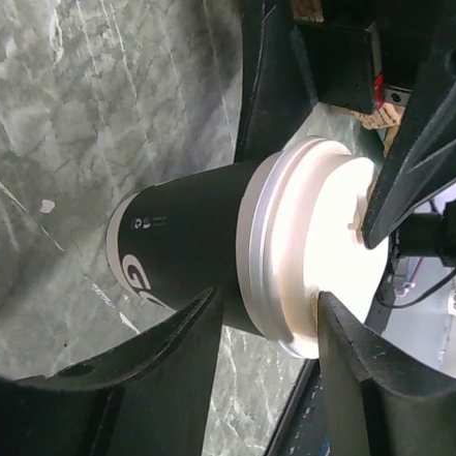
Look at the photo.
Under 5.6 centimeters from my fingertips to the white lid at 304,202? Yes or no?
yes
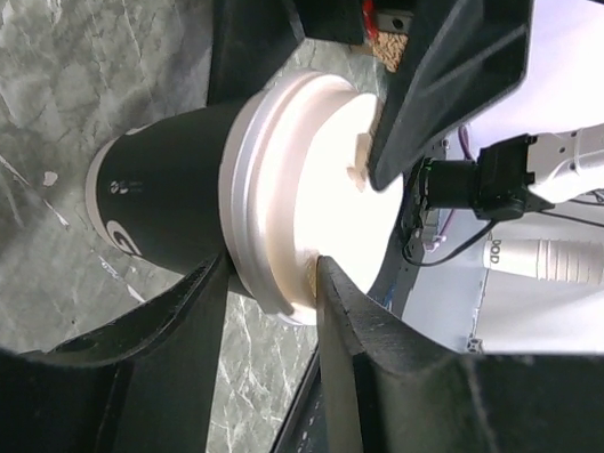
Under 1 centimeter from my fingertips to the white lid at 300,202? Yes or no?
no
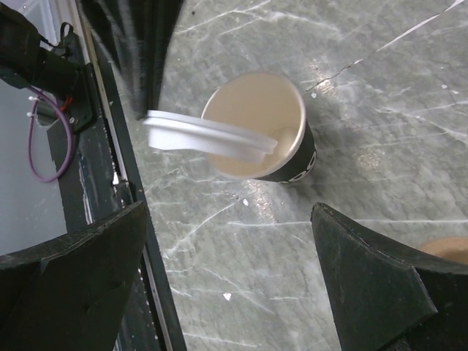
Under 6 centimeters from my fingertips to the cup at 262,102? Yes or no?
no
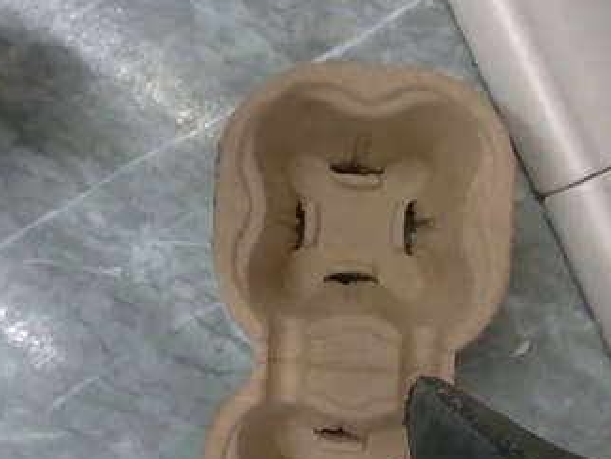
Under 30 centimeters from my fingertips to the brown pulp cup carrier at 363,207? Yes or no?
yes
